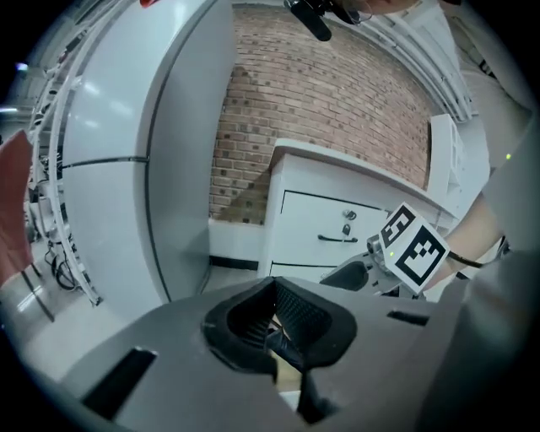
<question>dist point x=376, y=148 to point x=266, y=206, in cm? Roughly is fine. Tell me briefly.</question>
<answer>distance from point x=376, y=148 to point x=266, y=206 is roughly 100 cm</answer>
<question>Compute the norm of the vector from point x=206, y=136 to point x=380, y=202. I need it in cm. Roughly is fine. Tell me briefly.</question>
<answer>A string stretched from point x=206, y=136 to point x=380, y=202 would measure 74 cm.</answer>
<question>Seen from the camera, which is farther off, point x=266, y=206 or point x=277, y=248? Tell me briefly.</question>
<answer>Of point x=266, y=206 and point x=277, y=248, the one farther from the camera is point x=266, y=206.</answer>
